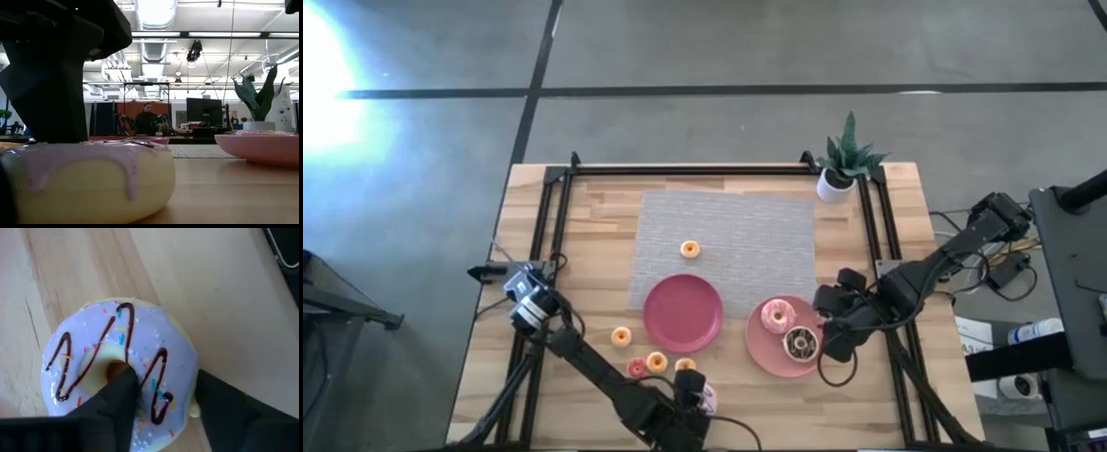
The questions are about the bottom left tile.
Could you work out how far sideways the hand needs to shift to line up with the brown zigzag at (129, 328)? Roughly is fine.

2 cm left

